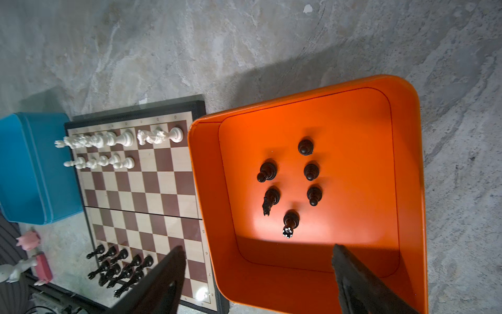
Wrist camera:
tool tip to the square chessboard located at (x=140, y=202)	25.8 centimetres
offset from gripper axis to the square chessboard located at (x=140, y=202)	left: 18.1 centimetres and down: 9.8 centimetres
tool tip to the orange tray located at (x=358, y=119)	14.6 centimetres
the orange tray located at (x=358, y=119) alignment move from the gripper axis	right: 9.7 centimetres and up: 4.0 centimetres
